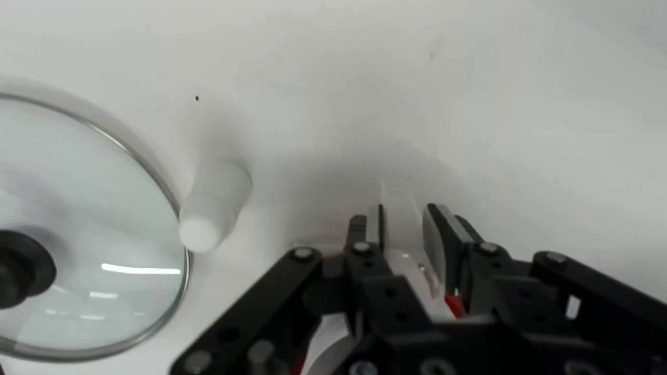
* **camera range to the point at (449,161):** 30.6 centimeters
* **the point at (445,140) distance from lens:** 29.9 centimeters
* **camera range to the point at (218,98):** 27.7 centimeters
* **the point at (517,240) observed depth:** 34.1 centimeters
* **range to the point at (430,254):** 16.7 centimeters
* **the point at (323,236) depth (from camera):** 32.8 centimeters
